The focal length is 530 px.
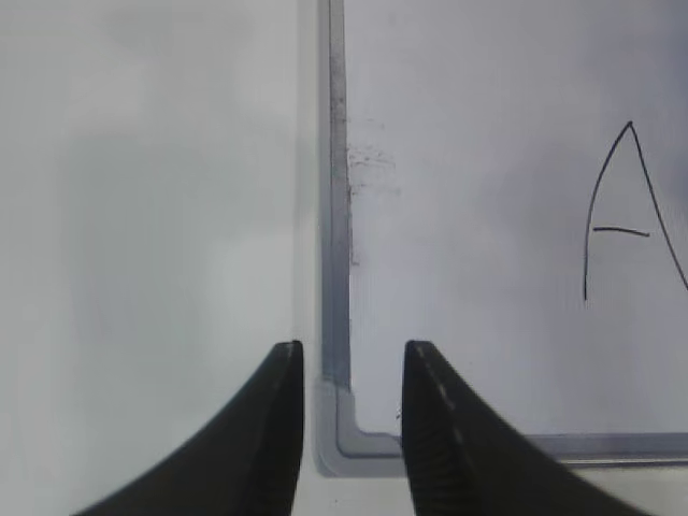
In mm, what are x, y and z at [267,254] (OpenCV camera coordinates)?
(-46, 8, 317)

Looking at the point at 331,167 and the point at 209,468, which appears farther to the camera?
the point at 331,167

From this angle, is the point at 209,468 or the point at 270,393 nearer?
the point at 209,468

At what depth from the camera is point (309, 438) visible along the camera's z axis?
0.28 m

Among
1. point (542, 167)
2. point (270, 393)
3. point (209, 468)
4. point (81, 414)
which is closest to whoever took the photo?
point (209, 468)

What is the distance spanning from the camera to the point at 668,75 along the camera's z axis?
40.3 cm

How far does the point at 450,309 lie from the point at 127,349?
18.4cm

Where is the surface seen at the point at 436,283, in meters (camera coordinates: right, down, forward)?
(0.057, 0.026, 0.321)

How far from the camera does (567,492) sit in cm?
6.5

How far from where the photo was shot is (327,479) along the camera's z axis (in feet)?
0.92

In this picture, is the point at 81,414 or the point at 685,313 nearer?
the point at 81,414

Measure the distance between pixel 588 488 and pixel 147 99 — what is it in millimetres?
344

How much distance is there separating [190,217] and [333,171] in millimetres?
94

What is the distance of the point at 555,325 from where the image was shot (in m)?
0.32

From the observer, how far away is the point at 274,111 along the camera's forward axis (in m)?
0.35

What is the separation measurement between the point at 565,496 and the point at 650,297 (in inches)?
12.50

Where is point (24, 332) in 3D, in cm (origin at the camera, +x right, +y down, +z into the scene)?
(-17.1, 4.9, 28.5)

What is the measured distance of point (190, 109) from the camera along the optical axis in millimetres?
347

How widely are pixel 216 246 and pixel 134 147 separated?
8.4 cm

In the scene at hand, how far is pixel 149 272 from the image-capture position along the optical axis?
12.00 inches

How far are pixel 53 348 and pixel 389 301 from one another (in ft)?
0.61

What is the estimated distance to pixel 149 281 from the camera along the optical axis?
0.30 metres

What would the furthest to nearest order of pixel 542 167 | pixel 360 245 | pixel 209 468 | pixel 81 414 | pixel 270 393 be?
pixel 542 167 → pixel 360 245 → pixel 81 414 → pixel 270 393 → pixel 209 468
